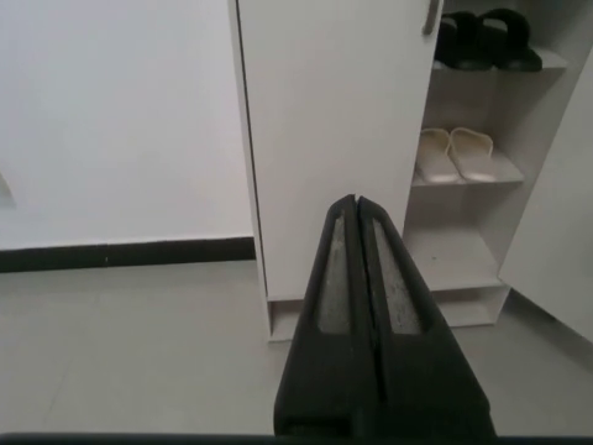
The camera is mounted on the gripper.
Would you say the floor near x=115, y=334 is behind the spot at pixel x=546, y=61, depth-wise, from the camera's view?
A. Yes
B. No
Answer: A. Yes
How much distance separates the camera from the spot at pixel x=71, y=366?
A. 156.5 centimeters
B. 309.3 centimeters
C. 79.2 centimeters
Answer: C. 79.2 centimeters
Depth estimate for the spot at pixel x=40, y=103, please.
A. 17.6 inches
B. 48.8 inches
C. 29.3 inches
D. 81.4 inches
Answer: C. 29.3 inches
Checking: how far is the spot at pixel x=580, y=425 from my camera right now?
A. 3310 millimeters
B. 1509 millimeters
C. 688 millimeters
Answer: C. 688 millimeters
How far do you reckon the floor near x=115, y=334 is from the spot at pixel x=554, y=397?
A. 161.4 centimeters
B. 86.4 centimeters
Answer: B. 86.4 centimeters
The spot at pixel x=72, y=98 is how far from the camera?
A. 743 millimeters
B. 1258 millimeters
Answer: A. 743 millimeters
